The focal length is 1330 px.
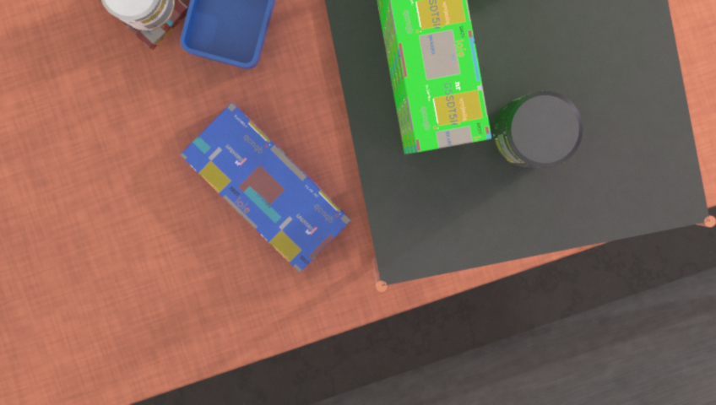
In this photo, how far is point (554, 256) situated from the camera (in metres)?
1.592

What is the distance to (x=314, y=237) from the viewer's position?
1.556 metres

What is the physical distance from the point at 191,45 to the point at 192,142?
0.390 feet

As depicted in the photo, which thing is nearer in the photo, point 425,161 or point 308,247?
point 425,161

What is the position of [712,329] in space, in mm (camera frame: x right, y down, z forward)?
(467, 168, 1756)

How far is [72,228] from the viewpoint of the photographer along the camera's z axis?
5.220ft

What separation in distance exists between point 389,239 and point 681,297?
93.0cm

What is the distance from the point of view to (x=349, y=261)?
1592mm

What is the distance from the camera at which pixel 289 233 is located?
5.106 feet

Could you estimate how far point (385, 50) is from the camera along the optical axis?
1258mm

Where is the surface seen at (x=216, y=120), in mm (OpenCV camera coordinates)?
(-165, -96, 1552)

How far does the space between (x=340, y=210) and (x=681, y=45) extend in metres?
0.451

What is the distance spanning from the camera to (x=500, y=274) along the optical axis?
62.69 inches

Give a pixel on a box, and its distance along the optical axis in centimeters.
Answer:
(265, 186), 155.5 centimeters

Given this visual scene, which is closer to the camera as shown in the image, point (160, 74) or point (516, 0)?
point (516, 0)

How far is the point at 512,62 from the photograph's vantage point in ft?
4.127

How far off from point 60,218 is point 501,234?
1.938 ft

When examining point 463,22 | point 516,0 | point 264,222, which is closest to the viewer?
point 463,22
